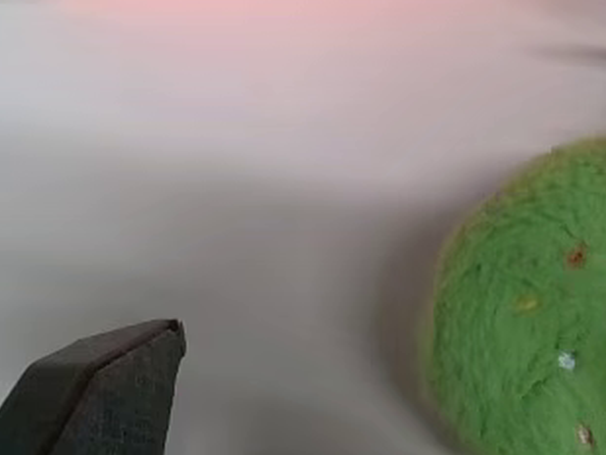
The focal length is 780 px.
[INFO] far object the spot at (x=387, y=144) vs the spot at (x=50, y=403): spot at (x=387, y=144)
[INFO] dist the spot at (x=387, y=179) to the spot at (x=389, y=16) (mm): 40
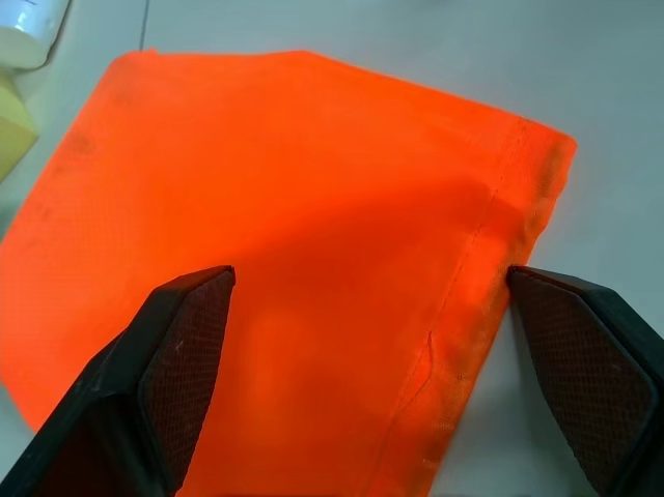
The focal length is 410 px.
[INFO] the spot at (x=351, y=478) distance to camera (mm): 92
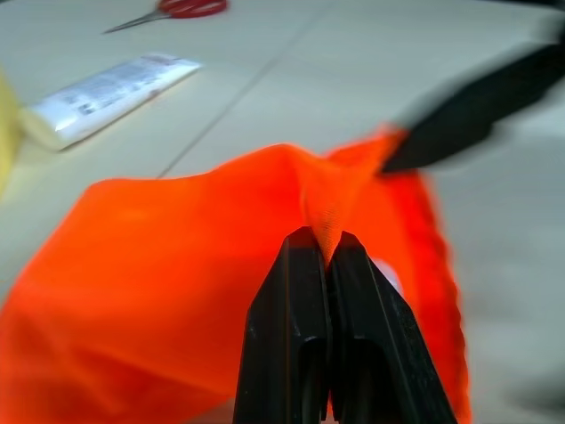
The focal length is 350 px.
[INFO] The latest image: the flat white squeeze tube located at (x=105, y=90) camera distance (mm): 282
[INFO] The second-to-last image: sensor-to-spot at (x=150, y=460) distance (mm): 62
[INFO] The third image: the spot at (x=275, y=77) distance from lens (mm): 344
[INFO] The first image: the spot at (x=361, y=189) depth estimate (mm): 133
